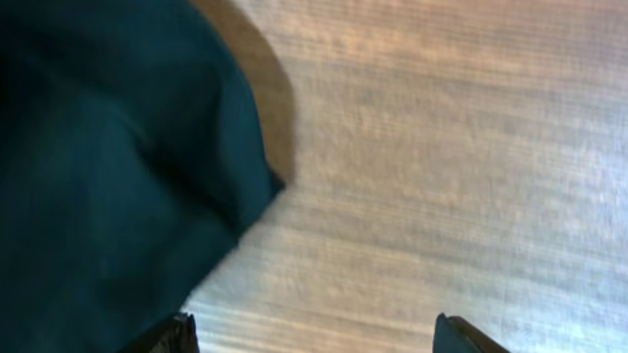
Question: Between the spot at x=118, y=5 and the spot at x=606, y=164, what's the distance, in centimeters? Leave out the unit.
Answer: 23.0

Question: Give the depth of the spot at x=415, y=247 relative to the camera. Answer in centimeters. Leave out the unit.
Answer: 20.3

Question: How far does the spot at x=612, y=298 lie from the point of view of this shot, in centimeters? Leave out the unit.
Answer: 19.8

